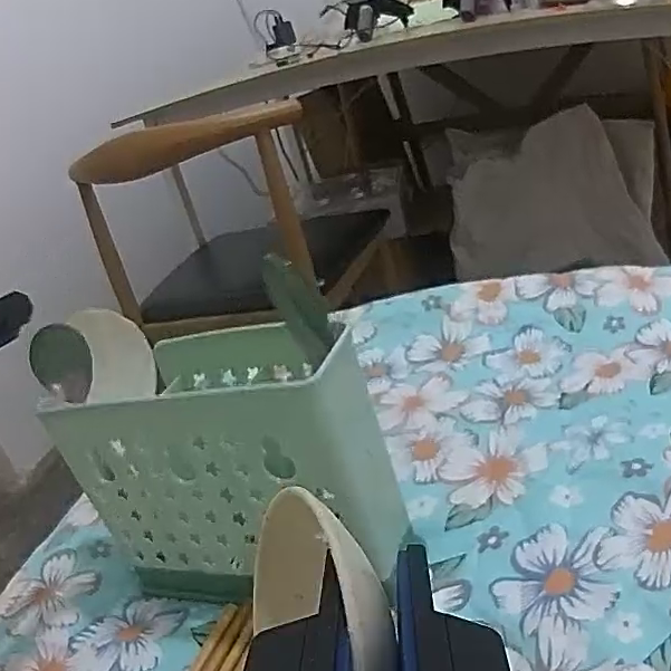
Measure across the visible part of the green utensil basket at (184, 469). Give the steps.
Real size ≈ 14.8 cm
Opposite edges: (202, 334), (243, 598)
Size in the image = √((243 − 202)² + (598 − 334)²) = 267 px
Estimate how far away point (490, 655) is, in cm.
9.4
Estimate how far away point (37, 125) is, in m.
1.59
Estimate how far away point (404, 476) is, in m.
0.43
